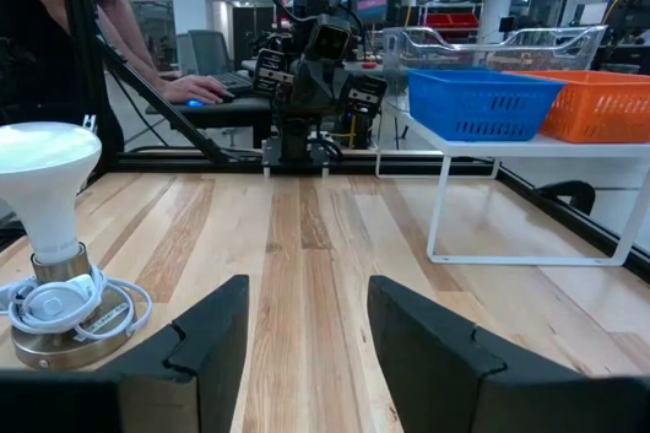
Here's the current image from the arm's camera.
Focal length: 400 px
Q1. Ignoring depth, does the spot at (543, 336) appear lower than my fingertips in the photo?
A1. Yes.

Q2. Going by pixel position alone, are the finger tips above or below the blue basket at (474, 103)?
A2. In the shot, the finger tips are below the blue basket at (474, 103).

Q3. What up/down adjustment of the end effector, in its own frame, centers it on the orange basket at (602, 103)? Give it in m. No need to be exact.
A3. You'd move 0.03 metres up.

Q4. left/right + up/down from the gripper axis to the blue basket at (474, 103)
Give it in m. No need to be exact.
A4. It's 0.18 metres right and 0.03 metres up.

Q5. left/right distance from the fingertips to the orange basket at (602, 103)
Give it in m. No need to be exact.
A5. It's 0.30 metres right.

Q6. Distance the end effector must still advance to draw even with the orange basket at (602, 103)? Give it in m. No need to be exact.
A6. That'd be 0.29 metres.

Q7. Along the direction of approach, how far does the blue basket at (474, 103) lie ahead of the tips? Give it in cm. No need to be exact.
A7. 30 centimetres from the fingertips.

